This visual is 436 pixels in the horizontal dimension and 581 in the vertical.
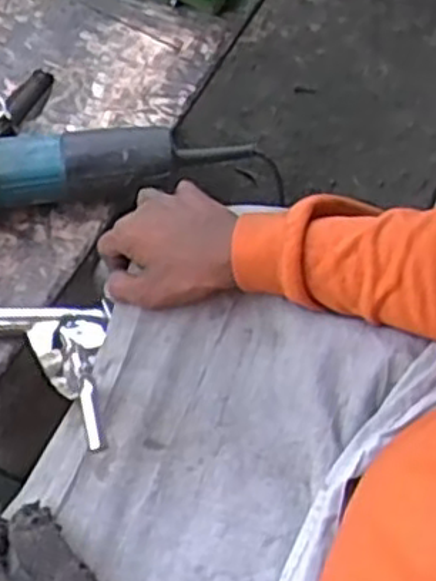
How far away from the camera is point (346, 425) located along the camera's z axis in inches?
22.87

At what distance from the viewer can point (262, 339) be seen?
0.63 m

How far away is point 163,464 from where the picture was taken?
0.61m

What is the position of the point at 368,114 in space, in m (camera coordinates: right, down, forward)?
(0.234, -0.274, 1.290)

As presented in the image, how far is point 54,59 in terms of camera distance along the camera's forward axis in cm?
87.5

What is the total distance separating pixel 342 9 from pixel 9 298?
2.797ft

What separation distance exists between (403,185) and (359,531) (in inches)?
34.14

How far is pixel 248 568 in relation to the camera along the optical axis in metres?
0.57

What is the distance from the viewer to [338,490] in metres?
0.55

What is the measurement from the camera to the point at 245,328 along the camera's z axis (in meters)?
0.64

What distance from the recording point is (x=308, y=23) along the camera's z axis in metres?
1.34

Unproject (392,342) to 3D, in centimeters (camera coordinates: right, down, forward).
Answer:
(12.1, 3.5, 59.4)

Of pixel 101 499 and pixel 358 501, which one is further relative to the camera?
pixel 101 499

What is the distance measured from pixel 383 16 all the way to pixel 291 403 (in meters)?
0.95

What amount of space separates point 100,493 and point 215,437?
3.49 inches

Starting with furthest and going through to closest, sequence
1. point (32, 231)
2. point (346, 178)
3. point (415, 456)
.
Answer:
point (346, 178) → point (32, 231) → point (415, 456)

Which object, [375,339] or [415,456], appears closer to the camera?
[415,456]

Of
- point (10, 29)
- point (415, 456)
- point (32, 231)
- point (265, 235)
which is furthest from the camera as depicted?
point (10, 29)

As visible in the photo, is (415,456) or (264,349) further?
(264,349)

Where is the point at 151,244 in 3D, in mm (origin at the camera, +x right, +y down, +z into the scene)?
(-50, -35, 634)

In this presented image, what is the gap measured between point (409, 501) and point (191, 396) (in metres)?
0.21

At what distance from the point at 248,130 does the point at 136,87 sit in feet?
1.41

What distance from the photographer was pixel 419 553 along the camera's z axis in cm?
42.0
